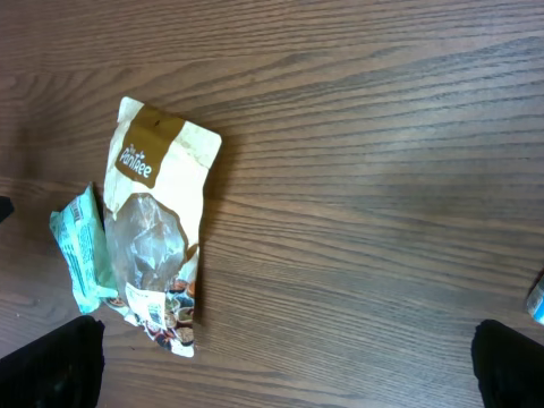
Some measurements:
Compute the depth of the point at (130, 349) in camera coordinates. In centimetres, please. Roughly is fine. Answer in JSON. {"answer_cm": 44}
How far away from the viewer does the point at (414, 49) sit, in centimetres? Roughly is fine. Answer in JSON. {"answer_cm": 25}
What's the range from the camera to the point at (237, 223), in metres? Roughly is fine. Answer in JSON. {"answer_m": 0.34}
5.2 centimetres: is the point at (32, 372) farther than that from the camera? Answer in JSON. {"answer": true}
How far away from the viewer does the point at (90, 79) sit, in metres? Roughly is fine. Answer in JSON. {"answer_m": 0.40}
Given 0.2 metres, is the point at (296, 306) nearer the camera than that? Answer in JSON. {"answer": false}
